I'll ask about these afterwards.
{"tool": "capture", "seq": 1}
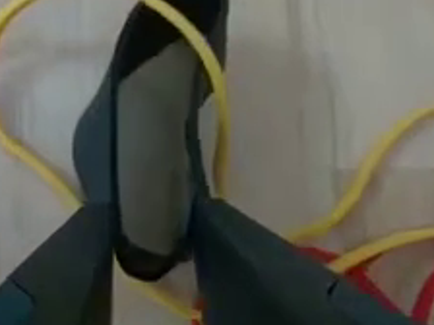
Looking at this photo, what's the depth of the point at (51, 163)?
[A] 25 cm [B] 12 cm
B

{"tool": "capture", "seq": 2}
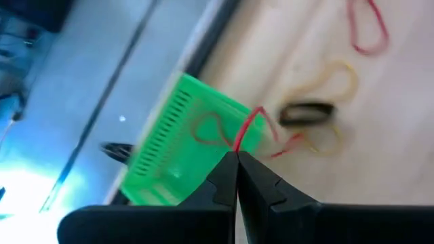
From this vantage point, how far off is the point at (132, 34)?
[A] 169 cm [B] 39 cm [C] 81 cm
A

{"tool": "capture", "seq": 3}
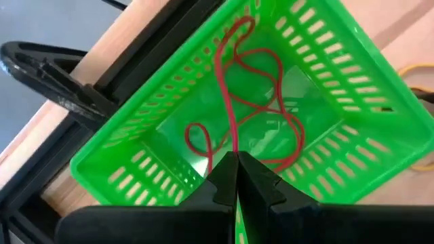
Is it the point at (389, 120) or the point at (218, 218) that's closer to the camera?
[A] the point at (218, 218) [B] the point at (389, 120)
A

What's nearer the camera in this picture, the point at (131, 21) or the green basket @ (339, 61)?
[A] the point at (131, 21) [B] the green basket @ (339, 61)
B

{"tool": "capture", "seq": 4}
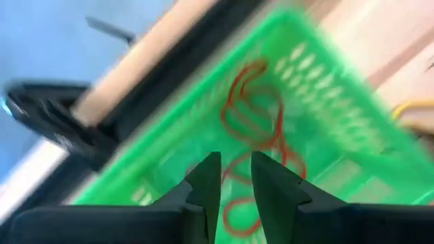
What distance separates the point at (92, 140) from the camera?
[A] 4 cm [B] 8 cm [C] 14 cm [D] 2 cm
C

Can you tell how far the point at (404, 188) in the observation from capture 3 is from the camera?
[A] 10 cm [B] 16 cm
B

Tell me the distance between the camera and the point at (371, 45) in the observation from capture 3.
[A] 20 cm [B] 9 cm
B

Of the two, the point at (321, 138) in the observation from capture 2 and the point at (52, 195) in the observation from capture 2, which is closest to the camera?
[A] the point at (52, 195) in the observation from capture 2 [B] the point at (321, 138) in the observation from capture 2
B

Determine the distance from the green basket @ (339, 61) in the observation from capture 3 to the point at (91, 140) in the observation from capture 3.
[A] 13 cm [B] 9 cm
A

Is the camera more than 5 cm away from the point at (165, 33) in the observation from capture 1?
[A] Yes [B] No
A

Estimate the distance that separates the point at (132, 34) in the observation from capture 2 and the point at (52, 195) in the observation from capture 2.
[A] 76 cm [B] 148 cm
B

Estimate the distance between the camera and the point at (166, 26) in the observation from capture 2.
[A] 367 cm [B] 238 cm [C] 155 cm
C

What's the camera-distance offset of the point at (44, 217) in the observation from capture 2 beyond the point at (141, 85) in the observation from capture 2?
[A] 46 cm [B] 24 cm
B

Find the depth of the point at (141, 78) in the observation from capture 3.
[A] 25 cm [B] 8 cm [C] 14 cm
C

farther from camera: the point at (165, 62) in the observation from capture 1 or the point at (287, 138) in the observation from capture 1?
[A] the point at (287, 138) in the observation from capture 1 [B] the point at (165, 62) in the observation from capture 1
A

